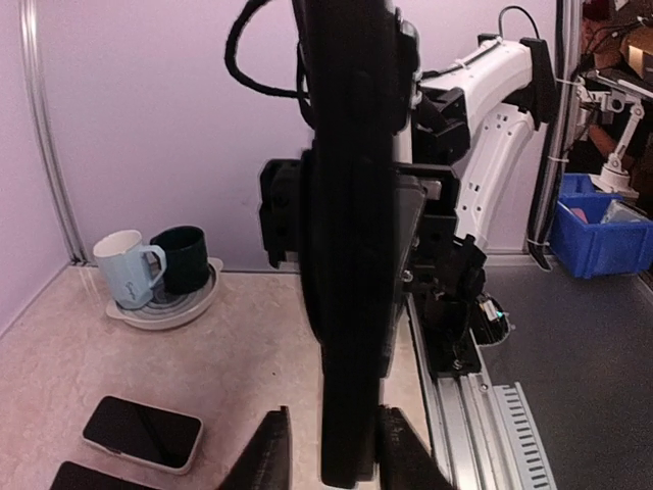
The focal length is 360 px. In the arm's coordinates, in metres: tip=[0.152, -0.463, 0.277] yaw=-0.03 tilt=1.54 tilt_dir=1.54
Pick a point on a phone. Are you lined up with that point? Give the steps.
Phone: pixel (150, 436)
Spot straight below the gripper: (331, 423)
Offset right in the picture ≈ -0.208 m
Offset up in the picture ≈ 0.133 m (measured parallel to the ground, though from here the point appears below the landing spot)
Picture right, in the arm's axes = (cos(yaw), sin(yaw)) = (cos(-0.03), sin(-0.03)) = (1.000, -0.030)
Picture up, in the arm's axes = (-sin(yaw), cos(yaw)) = (0.030, 1.000)
Move = offset right · picture right + offset up · picture up = -0.208 · (1.000, -0.030) + 0.133 · (0.030, 1.000) = (-0.204, 0.139) m
New position = tip + move = (0.152, -0.463) + (-0.204, 0.139) = (-0.052, -0.324) m
Distance to move = √((-0.204)² + 0.139²) = 0.247 m
Lined up (within 0.02 m)? 0.247 ≥ 0.02, so no
